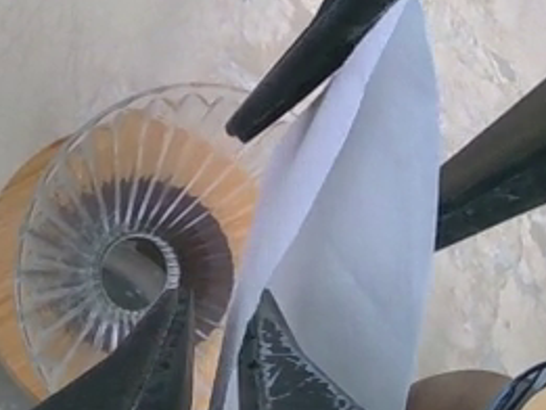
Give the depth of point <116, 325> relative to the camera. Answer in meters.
0.250 metres
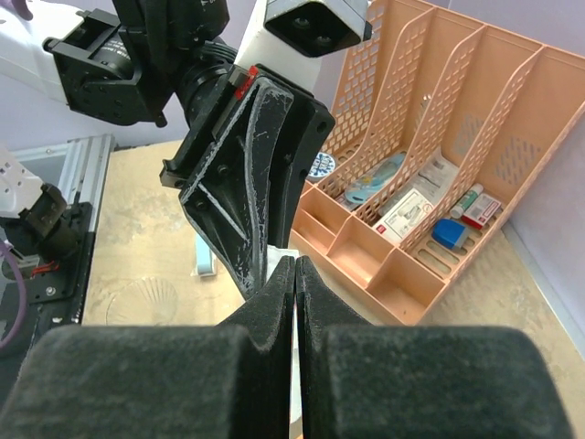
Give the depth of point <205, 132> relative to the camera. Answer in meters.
0.220 metres
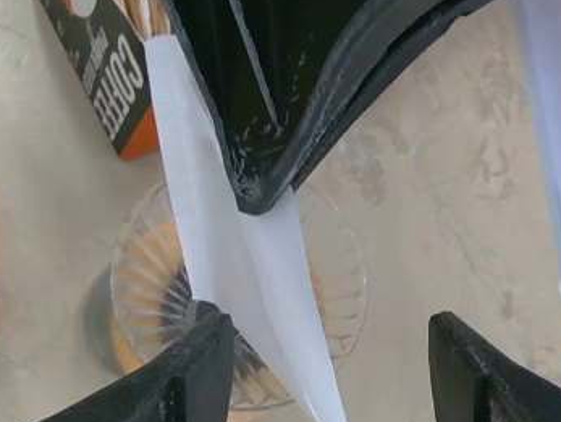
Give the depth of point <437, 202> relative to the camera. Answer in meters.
0.525 metres
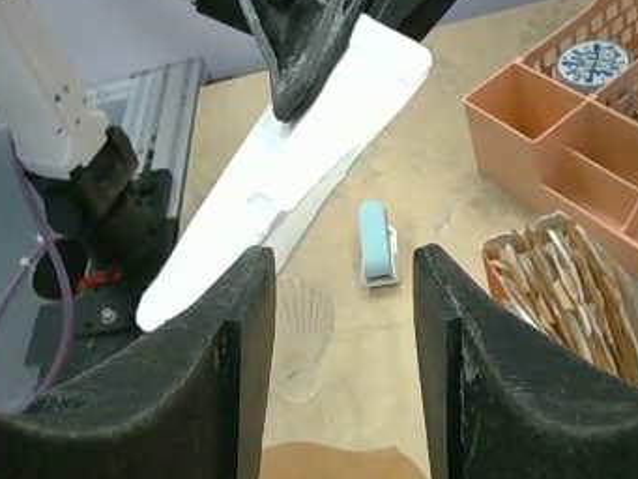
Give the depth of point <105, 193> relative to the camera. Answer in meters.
0.634 metres
